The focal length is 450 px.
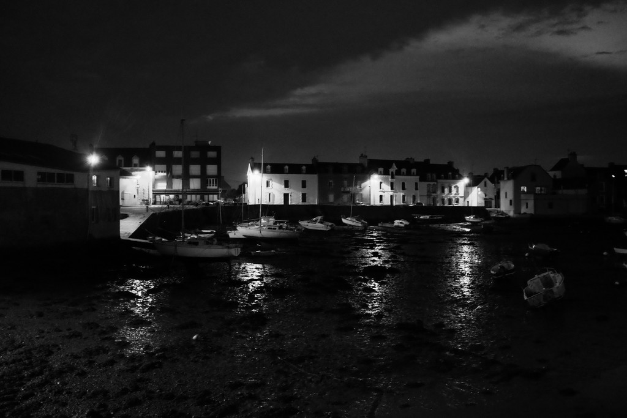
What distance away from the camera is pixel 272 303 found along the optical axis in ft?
74.6

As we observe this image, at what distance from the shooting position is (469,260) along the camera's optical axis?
3866 cm

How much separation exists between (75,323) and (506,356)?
55.7 feet

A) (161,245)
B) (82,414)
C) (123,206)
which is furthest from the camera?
(123,206)

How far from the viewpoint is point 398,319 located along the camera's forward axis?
20.3 meters

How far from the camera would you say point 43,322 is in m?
18.6

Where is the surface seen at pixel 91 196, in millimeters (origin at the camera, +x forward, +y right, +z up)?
(36500, -18175, 1003)

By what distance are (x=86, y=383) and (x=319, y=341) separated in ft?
26.1

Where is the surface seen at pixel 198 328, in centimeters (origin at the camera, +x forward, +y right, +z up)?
(1833, -475, -493)

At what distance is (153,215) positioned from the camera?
150 feet

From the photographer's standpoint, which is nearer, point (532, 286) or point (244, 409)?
point (244, 409)

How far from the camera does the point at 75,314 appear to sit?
19875 mm

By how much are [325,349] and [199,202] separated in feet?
210

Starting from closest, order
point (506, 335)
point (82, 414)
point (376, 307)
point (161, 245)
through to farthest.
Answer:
point (82, 414), point (506, 335), point (376, 307), point (161, 245)

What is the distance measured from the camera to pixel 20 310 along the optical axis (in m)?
20.1

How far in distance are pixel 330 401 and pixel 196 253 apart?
21.7 meters

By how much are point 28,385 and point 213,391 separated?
17.6 ft

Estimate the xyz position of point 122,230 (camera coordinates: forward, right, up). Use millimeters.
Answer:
(43281, -18580, -2081)

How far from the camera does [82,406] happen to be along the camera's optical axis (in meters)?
11.8

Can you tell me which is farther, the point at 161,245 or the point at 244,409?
the point at 161,245

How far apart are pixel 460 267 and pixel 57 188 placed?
1230 inches

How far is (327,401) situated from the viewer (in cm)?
1235

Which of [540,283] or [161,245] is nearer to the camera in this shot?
[540,283]
